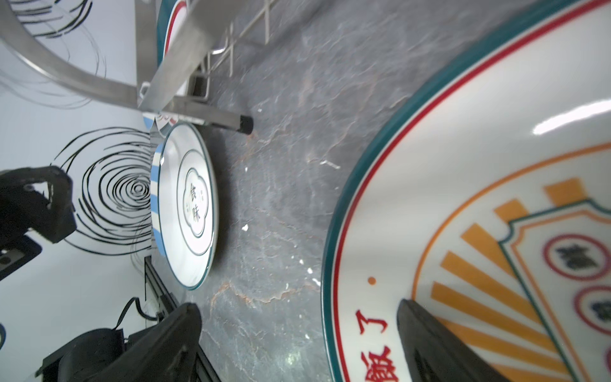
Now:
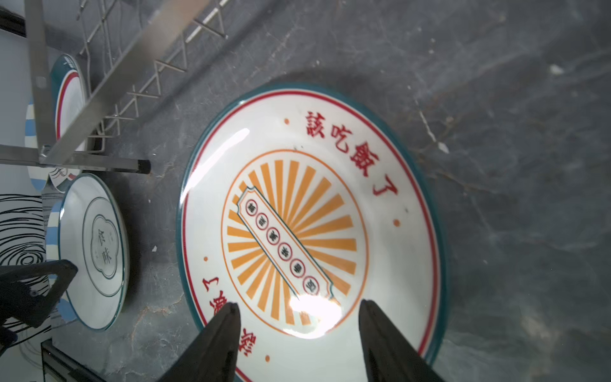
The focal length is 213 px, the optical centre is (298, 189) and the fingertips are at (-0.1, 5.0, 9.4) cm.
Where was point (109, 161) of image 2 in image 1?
[208, 112]
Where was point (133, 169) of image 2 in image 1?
[234, 127]
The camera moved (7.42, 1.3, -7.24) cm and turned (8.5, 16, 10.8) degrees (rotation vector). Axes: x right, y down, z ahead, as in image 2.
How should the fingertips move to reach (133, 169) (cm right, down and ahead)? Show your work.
Match in image 1: (234, 127)
Lens distortion: small
With the camera's turn undone = (234, 127) rotated by (-8.5, -16, -10.8) degrees = (155, 174)
Disparity in x = 155 - 133 = 22 px
Pixels from centre = 155 - 298 = -143 px
Depth = (focal length * move right - pixels from centre * move ahead) / disparity = (213 * 7.42 - (-143) * (-7.24)) / 22 = (1580.46 - 1035.32) / 22 = 545.14 / 22 = 24.8 cm
Right of the camera = (x - centre x) * depth / focal length = (133 - 298) * 24.8 / 213 = -19.2 cm
Down from the camera = (y - centre y) * depth / focal length = (169 - 189) * 24.8 / 213 = -2.3 cm
Offset = (right, down, depth) - fingertips = (-19.2, -2.3, 24.8) - (-0.1, 5.0, 9.4) = (-19.1, -7.3, 15.4) cm
Would closing now pinch that exact spot? no
